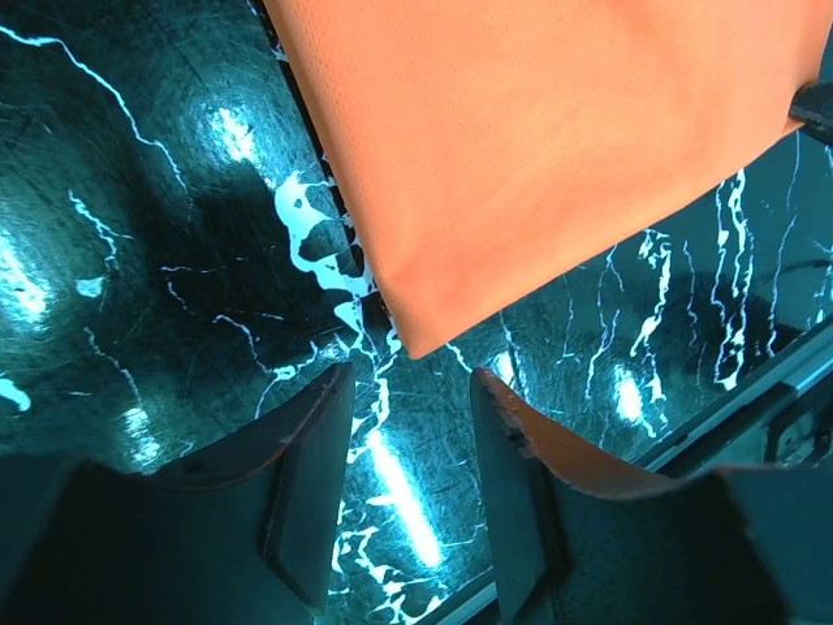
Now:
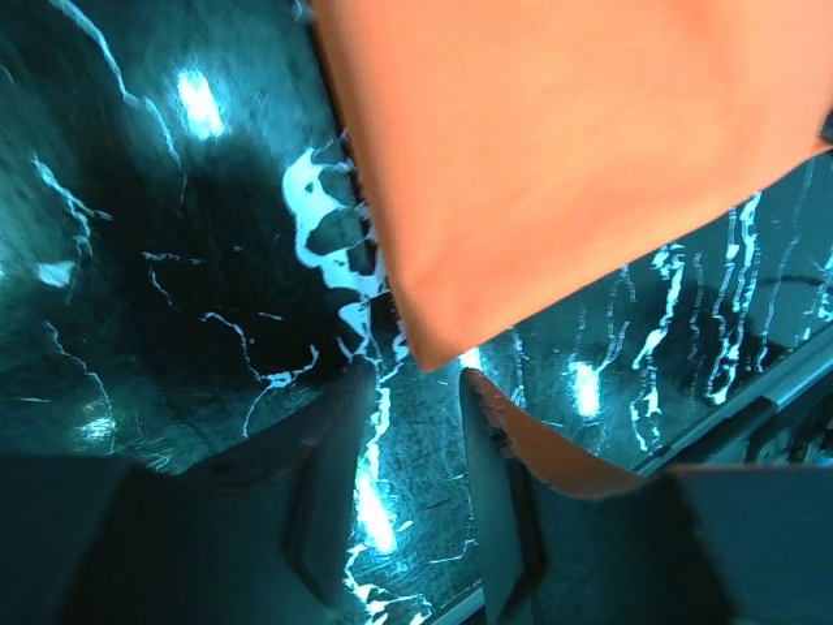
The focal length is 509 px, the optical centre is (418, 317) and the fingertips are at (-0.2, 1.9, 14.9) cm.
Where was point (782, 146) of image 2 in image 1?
[750, 130]
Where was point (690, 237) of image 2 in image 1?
[668, 224]
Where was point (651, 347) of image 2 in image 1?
[647, 333]
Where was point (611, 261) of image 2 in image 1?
[584, 249]
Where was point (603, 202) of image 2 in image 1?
[575, 197]
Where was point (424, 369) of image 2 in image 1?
[415, 360]
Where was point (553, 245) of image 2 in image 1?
[529, 240]
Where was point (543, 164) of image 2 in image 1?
[507, 165]
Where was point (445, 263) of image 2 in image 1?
[423, 261]
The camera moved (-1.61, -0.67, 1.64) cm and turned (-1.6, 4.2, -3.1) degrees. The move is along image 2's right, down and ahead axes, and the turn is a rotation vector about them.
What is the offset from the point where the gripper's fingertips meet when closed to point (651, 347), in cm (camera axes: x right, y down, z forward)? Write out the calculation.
In image 1: (647, 333)
Lens distortion: small
Corrected for the turn = (647, 333) rotated by (1.6, -4.2, 3.1) degrees = (603, 330)
Disparity in x = 603 - 651 = -48 px
Pixels from centre = 603 - 418 = 185 px
Depth = (focal length * move right - pixels from centre * move ahead) / disparity = (509 * (-1.61) - 185 * 1.64) / (-48) = (-819.49 - 303.4) / (-48) = -1122.89 / (-48) = 23.4 cm
Right of the camera = (x - centre x) * depth / focal length = (651 - 418) * 23.4 / 509 = 10.7 cm
Down from the camera = (y - centre y) * depth / focal length = (347 - 317) * 23.4 / 509 = 1.4 cm
Offset = (right, down, depth) - fingertips = (10.7, 1.4, 23.4) - (-0.2, 1.9, 14.9) = (10.9, -0.5, 8.5) cm
Between the fingers? no
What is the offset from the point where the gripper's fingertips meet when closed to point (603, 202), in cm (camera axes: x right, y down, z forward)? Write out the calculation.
In image 1: (575, 197)
Lens distortion: small
Corrected for the turn = (575, 197) rotated by (1.6, -4.2, 3.1) degrees = (542, 192)
Disparity in x = 542 - 603 = -61 px
Pixels from centre = 542 - 418 = 124 px
Depth = (focal length * move right - pixels from centre * move ahead) / disparity = (509 * (-1.61) - 124 * 1.64) / (-61) = (-819.49 - 203.36) / (-61) = -1022.85 / (-61) = 16.8 cm
Right of the camera = (x - centre x) * depth / focal length = (603 - 418) * 16.8 / 509 = 6.1 cm
Down from the camera = (y - centre y) * depth / focal length = (202 - 317) * 16.8 / 509 = -3.8 cm
Offset = (right, down, depth) - fingertips = (6.1, -3.8, 16.8) - (-0.2, 1.9, 14.9) = (6.3, -5.7, 1.9) cm
Between the fingers? no
